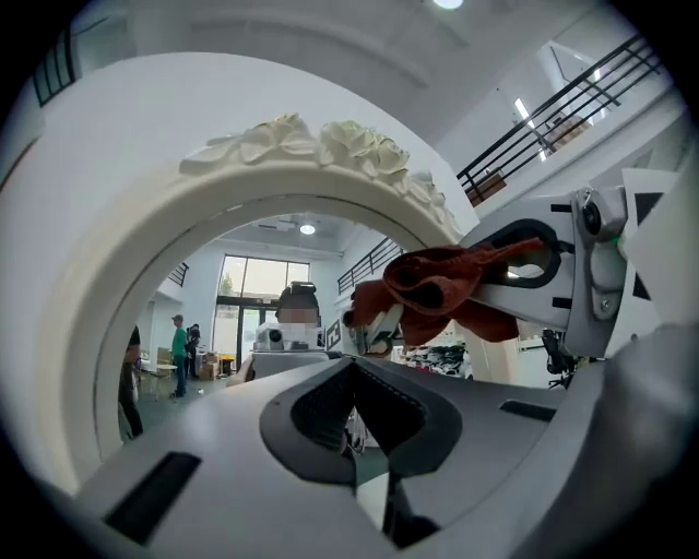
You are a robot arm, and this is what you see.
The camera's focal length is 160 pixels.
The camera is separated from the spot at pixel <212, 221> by 102 mm.
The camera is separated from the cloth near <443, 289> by 90 mm.
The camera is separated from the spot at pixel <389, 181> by 156 mm.
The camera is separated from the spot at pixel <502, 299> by 92 mm.
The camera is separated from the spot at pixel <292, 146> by 109 mm.
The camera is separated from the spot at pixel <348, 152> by 132 mm.
